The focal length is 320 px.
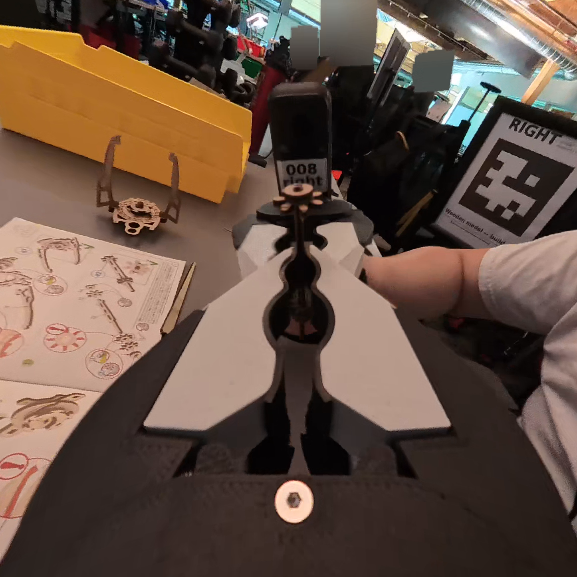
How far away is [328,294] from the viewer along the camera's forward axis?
0.102 meters

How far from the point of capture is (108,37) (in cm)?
376.8

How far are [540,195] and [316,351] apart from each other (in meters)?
0.614

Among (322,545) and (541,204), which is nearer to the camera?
(322,545)

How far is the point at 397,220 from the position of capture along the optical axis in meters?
1.632

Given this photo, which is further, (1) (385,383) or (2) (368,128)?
(2) (368,128)

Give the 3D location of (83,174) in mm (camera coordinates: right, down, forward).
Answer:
(-237, -135, 385)

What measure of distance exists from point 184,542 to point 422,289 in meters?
0.385

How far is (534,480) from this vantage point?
5.5cm

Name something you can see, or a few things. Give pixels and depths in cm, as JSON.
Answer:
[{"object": "wooden stick", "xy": [178, 297], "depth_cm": 28.2}, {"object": "thin wooden shaft", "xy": [299, 228], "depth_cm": 12.7}, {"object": "small wooden gear", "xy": [296, 199], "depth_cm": 12.4}, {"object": "open instruction booklet", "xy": [45, 288], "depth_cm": 24.2}, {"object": "yellow bin", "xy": [108, 110], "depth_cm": 37.8}]

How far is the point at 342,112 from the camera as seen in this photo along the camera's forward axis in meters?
1.802

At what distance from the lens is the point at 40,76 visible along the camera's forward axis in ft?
1.177

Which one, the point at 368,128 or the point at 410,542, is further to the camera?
the point at 368,128

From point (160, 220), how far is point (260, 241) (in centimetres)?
20.5

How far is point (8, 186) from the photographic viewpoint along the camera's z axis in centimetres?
31.7

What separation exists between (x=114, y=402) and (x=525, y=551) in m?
0.079

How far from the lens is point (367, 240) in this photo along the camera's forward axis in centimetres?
18.7

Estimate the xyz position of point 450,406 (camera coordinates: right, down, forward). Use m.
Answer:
(0.035, 0.025, 0.067)
